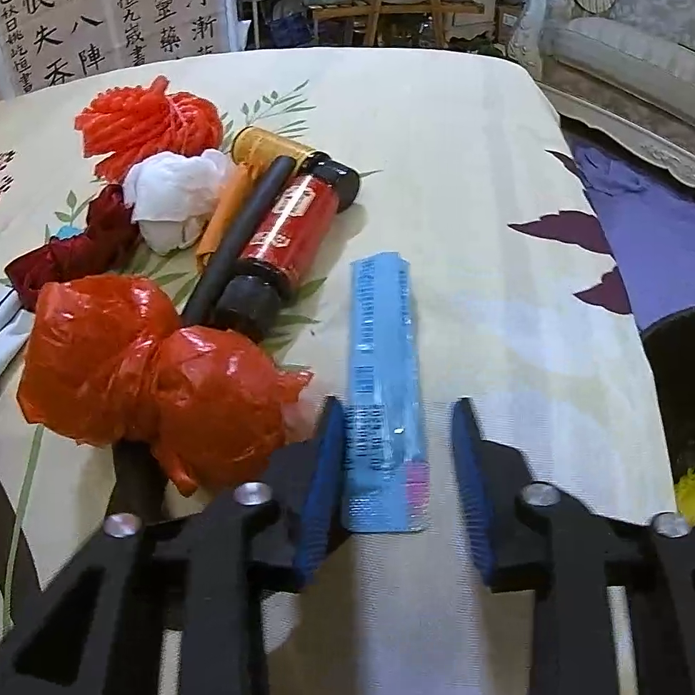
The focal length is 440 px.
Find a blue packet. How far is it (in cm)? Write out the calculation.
Pixel: (386, 378)
Edges: (348, 393), (420, 393)
Span in pixels = 420 - 348 = 72 px
True span ≈ 2.0 cm
Depth = focal length * true span / span in pixels = 440 * 2.0 / 72 = 12.2 cm
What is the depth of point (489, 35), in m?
2.405
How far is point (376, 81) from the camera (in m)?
0.297
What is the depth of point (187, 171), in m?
0.156
